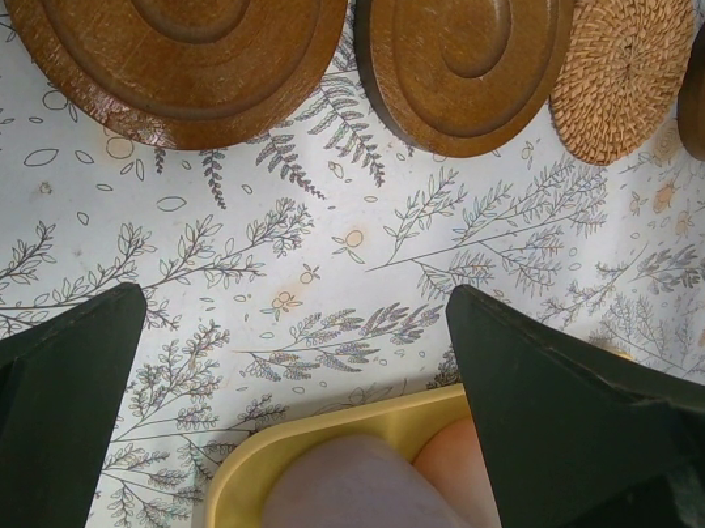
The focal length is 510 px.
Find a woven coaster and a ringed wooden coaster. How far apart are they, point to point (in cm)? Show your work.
Woven coaster: at (624, 67), depth ≈ 26.2 cm
Ringed wooden coaster: at (700, 99), depth ≈ 29.3 cm
Offset in the image plane ≈ 6.5 cm
Depth offset = 29.3 - 26.2 = 3.1 cm
Straight-line distance = √(offset in the image plane² + depth offset²) = √(6.5² + 3.1²) = 7.2 cm
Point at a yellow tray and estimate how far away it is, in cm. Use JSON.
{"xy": [406, 420], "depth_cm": 27.4}
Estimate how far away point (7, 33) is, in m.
0.148
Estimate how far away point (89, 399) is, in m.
0.113
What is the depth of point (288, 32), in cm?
17.5
